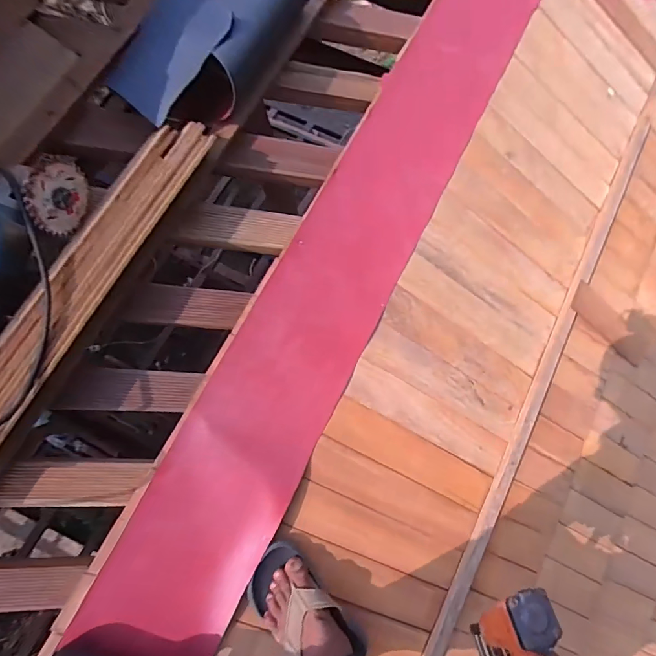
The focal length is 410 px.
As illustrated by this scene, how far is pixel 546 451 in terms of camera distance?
0.848m

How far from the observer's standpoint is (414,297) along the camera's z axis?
2.683ft

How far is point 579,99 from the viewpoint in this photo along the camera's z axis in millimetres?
986

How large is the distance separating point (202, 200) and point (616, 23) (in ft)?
3.629

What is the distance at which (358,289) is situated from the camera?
79.5 centimetres

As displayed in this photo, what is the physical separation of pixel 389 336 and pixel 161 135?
0.476m

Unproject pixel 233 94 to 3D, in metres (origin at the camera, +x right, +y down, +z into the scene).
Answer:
(-0.139, -0.354, 0.713)

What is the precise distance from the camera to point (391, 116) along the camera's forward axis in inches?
33.71

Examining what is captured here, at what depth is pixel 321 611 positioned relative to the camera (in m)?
0.611

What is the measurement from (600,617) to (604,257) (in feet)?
2.857

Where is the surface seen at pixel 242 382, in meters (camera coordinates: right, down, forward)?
(-0.132, 0.093, 0.689)

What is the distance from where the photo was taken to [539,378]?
2.787 ft

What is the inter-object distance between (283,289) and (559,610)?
3.068ft

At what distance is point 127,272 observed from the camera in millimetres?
676

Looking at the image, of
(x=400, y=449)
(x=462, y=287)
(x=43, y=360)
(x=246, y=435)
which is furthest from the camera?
(x=462, y=287)

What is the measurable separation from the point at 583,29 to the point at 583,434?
0.968m

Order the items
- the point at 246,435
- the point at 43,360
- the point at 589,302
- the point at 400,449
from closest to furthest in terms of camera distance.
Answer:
the point at 43,360 < the point at 246,435 < the point at 400,449 < the point at 589,302

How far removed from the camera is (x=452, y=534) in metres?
0.747

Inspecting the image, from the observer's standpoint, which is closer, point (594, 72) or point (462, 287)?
point (462, 287)

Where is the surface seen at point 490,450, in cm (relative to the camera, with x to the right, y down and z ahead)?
(33.9, 25.9, 80.3)

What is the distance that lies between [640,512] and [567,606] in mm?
303

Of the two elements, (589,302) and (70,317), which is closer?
(70,317)

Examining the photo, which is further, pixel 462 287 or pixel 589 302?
pixel 589 302
